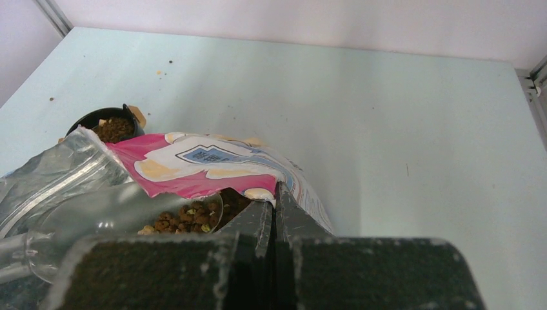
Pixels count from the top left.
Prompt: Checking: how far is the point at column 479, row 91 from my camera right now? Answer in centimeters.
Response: 57.4

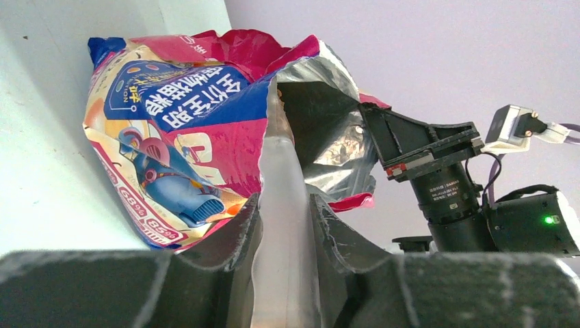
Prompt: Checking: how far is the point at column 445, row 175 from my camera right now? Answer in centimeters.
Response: 29.9

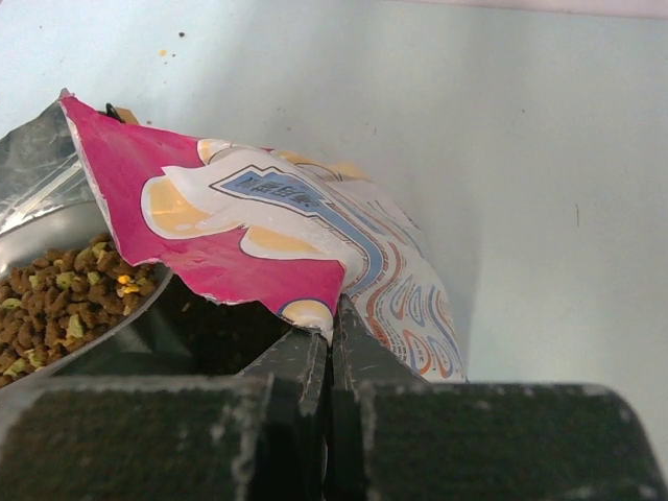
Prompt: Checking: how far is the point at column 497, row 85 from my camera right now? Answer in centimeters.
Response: 55.3

